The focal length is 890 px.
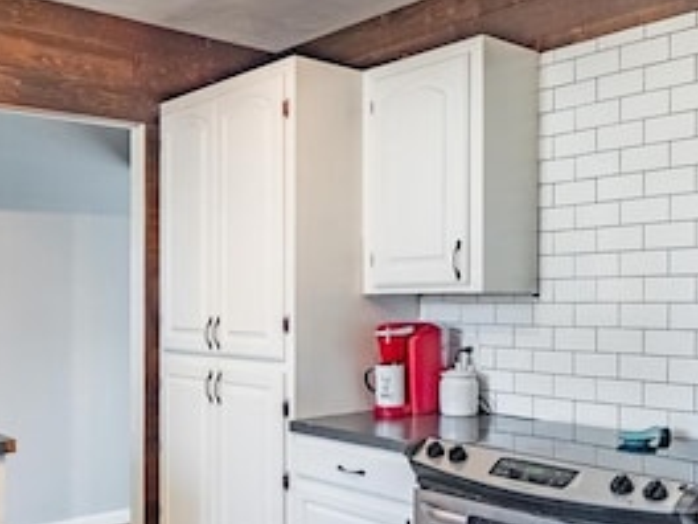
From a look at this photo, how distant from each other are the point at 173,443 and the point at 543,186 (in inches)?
70.3

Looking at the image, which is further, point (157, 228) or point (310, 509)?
point (157, 228)

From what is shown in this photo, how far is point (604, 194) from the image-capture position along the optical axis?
9.58 feet

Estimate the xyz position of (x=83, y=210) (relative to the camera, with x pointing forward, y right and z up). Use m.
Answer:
(4.90, -1.48, 0.28)

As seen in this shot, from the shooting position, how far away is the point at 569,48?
3.05 meters

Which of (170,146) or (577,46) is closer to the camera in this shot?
(577,46)

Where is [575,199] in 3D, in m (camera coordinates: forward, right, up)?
(3.00, 0.75, 0.20)

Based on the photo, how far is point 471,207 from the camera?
2904 mm

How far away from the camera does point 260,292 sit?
3.23m

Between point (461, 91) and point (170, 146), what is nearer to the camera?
point (461, 91)

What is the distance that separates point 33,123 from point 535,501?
3.27 metres

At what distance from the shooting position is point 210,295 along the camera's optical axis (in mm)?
3451

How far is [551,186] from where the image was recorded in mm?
3070

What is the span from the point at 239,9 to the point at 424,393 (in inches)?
66.9

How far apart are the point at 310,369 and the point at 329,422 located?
0.22m

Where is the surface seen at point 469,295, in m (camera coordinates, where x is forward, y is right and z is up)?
(3.21, 0.43, -0.13)

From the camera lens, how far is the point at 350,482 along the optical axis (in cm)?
284

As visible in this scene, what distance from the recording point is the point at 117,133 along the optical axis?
15.0 feet

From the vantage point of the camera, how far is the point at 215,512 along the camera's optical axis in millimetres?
3373

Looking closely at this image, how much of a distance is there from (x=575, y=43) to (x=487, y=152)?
0.49 meters

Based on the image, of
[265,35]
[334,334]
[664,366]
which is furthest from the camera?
[265,35]

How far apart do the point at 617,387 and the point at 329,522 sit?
1.03 metres

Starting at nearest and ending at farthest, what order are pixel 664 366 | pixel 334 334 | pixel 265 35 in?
1. pixel 664 366
2. pixel 334 334
3. pixel 265 35
